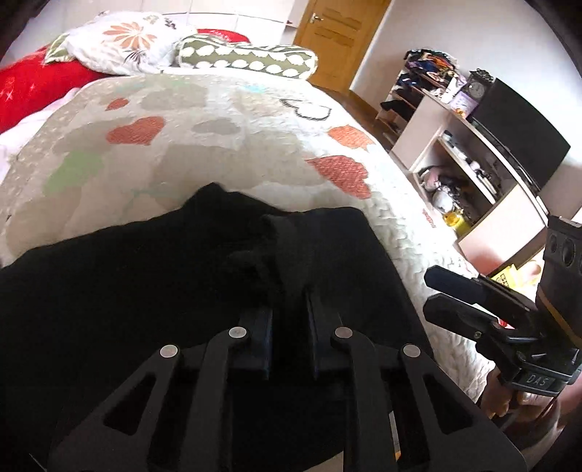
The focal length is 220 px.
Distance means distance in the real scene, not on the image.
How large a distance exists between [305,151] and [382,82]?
2.67 metres

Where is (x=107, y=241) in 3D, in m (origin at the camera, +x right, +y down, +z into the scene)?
(-0.129, 0.003, 0.122)

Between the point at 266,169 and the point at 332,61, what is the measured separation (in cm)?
297.1

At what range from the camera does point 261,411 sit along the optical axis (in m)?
0.10

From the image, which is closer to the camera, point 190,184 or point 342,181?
point 190,184

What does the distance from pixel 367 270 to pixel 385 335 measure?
57 mm

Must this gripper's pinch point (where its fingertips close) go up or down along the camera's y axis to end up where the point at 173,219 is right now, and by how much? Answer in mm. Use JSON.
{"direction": "up", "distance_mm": 49}

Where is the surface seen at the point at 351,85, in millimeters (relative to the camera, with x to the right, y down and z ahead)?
(883, -2123, 2523)

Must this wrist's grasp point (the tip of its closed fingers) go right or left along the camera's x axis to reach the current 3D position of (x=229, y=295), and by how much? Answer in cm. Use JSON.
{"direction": "left", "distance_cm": 3.9}

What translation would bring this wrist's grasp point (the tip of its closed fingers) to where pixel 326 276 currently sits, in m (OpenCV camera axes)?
(0.030, -0.004, 0.042)

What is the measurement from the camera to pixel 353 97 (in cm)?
250.0

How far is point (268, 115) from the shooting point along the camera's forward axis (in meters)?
0.34

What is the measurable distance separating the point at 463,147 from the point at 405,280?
5.125 feet

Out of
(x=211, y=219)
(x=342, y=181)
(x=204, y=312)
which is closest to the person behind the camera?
(x=204, y=312)

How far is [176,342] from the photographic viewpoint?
111mm

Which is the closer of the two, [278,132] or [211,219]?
[211,219]

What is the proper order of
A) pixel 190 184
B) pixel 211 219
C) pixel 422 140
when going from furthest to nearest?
1. pixel 422 140
2. pixel 190 184
3. pixel 211 219

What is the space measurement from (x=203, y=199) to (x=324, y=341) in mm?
146

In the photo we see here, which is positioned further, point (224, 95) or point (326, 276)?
point (224, 95)

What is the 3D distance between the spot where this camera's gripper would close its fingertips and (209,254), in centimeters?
6.5

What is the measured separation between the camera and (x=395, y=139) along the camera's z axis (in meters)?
1.76

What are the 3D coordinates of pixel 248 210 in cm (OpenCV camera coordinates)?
(-3.2, -2.2, 18.0)

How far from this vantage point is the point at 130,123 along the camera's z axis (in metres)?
0.24

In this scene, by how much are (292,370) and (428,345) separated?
0.418 feet

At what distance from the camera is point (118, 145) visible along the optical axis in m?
0.21

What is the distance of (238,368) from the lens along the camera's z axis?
0.06 m

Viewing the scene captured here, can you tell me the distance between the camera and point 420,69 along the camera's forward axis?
1262 millimetres
